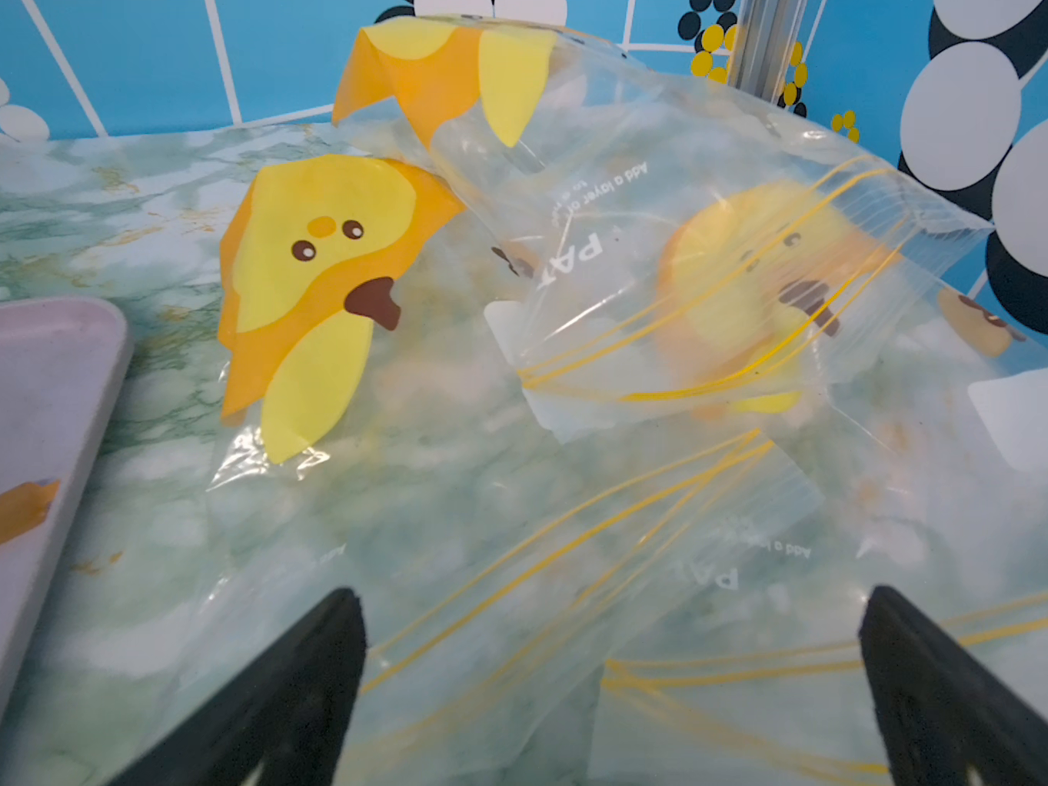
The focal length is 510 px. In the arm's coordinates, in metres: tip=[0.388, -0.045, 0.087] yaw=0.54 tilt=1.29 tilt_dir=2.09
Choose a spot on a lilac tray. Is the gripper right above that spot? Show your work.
Lilac tray: pixel (39, 360)
Going straight down, the gripper lands at: (580, 720)
Gap right in the picture ≈ -0.217 m
Gap up in the picture ≈ 0.101 m
Picture right, in the arm's axes = (cos(yaw), sin(yaw)) = (cos(0.54), sin(0.54)) = (0.858, 0.514)
Picture up, in the arm's axes = (-sin(yaw), cos(yaw)) = (-0.514, 0.858)
Move = gap right · picture right + gap up · picture up = -0.217 · (0.858, 0.514) + 0.101 · (-0.514, 0.858) = (-0.238, -0.025) m
Goal = tip + move = (0.388, -0.045) + (-0.238, -0.025) = (0.150, -0.070) m
Distance to move = √((-0.238)² + (-0.025)²) = 0.239 m
Lined up (within 0.02 m)? 0.239 ≥ 0.02, so no
